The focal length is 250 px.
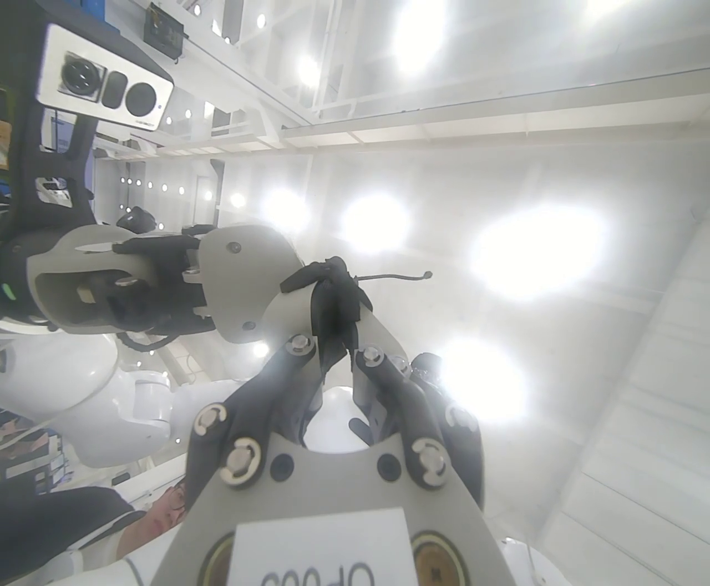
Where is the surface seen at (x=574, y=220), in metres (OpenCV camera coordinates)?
(3.449, -1.054, 3.662)

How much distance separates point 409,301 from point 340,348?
503.4 cm

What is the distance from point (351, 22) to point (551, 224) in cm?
465.0

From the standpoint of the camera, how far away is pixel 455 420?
0.072 metres

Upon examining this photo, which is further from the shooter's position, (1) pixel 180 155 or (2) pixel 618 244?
(1) pixel 180 155

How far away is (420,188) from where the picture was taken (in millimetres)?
4512

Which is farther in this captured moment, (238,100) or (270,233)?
(238,100)

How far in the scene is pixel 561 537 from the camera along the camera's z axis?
4.140 m

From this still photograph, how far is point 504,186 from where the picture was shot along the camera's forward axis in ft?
12.959

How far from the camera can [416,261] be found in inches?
187.17

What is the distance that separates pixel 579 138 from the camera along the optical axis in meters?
3.400

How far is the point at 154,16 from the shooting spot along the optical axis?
3675mm

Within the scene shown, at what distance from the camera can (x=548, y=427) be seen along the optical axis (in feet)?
13.561

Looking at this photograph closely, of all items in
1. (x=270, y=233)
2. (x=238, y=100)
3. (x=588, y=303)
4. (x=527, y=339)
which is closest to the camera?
(x=270, y=233)

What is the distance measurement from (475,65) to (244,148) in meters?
4.546

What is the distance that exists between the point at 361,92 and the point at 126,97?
554.8 centimetres

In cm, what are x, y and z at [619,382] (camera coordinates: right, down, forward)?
(395.4, 129.9, 351.8)

